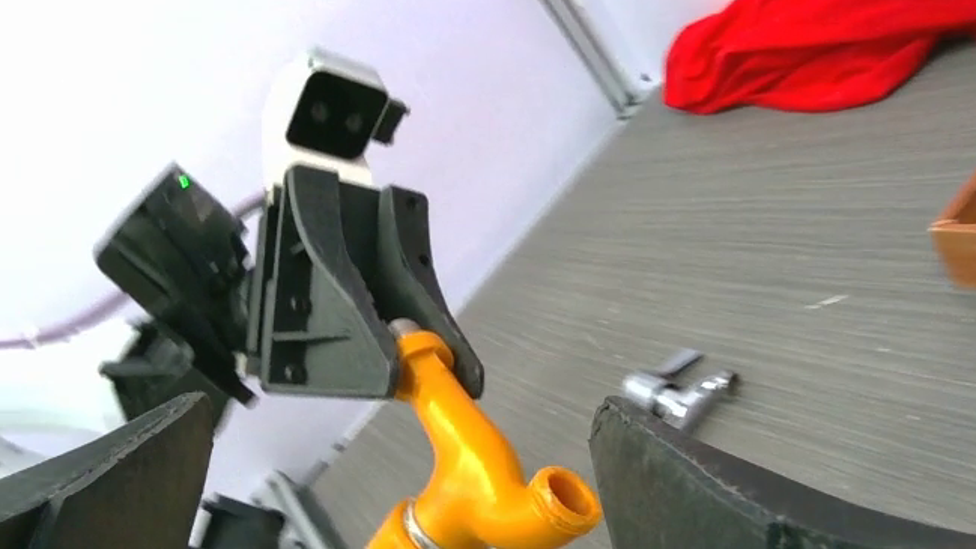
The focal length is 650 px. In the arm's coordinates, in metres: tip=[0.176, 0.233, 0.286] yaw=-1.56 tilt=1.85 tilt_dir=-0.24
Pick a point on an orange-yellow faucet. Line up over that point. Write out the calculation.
Orange-yellow faucet: pixel (481, 510)
Going straight down, the gripper lands at: (519, 523)
Error right in the picture ≈ -0.010 m
Error up in the picture ≈ 0.010 m
Picture right, in the arm's axes = (cos(yaw), sin(yaw)) = (cos(-1.56), sin(-1.56)) = (0.011, -1.000)
Picture up, in the arm's axes = (-sin(yaw), cos(yaw)) = (1.000, 0.011)
Move = error right × picture right + error up × picture up = -0.010 × (0.011, -1.000) + 0.010 × (1.000, 0.011) = (0.010, 0.010) m
Target = tip + move = (0.176, 0.233) + (0.010, 0.010) = (0.186, 0.243) m
Length of the move = √(0.010² + 0.010²) = 0.014 m
Already lined up (within 0.02 m)? 0.014 < 0.02, so yes
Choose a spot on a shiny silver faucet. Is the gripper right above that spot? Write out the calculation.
Shiny silver faucet: pixel (677, 405)
Going straight down, the gripper lands at: (519, 523)
Error right in the picture ≈ 0.029 m
Error up in the picture ≈ 0.241 m
Picture right, in the arm's axes = (cos(yaw), sin(yaw)) = (cos(-1.56), sin(-1.56)) = (0.011, -1.000)
Picture up, in the arm's axes = (-sin(yaw), cos(yaw)) = (1.000, 0.011)
Move = error right × picture right + error up × picture up = 0.029 × (0.011, -1.000) + 0.241 × (1.000, 0.011) = (0.241, -0.026) m
Target = tip + move = (0.176, 0.233) + (0.241, -0.026) = (0.417, 0.207) m
Length of the move = √(0.241² + (-0.026)²) = 0.242 m
Lined up (within 0.02 m)? 0.242 ≥ 0.02, so no
